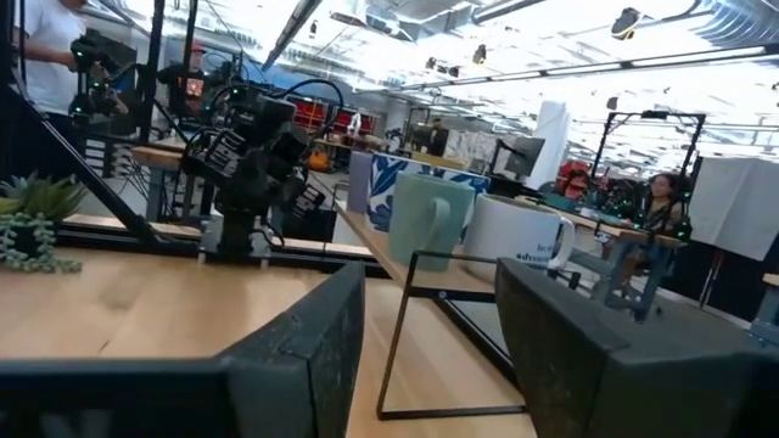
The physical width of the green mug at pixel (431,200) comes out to 77 mm.
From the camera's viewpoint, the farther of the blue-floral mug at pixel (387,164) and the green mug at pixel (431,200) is the blue-floral mug.
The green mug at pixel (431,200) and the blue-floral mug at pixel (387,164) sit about 150 mm from each other.
